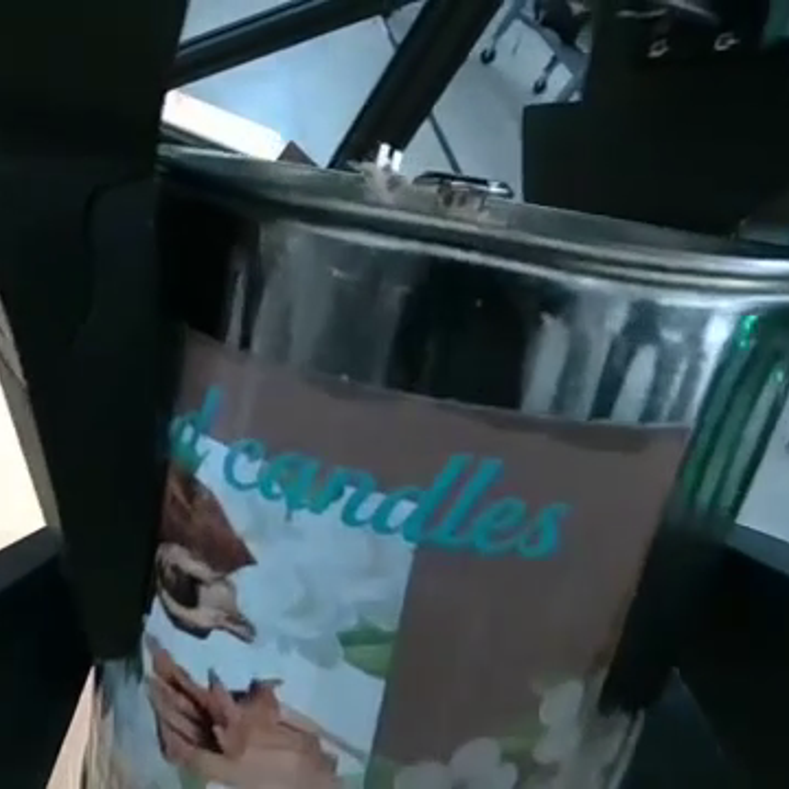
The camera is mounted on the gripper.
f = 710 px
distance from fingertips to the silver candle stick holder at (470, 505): 5.1 cm
